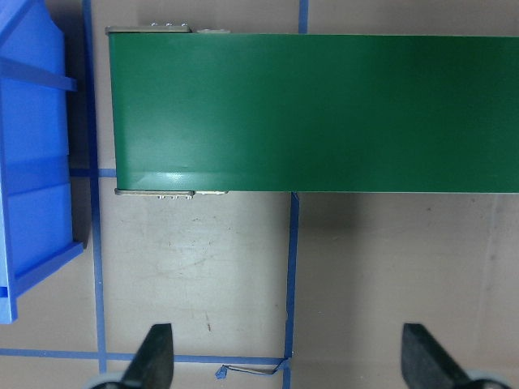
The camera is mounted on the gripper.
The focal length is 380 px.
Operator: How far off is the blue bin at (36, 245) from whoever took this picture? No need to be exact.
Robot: Approx. 38cm.
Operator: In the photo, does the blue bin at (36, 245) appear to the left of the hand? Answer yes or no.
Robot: Yes.
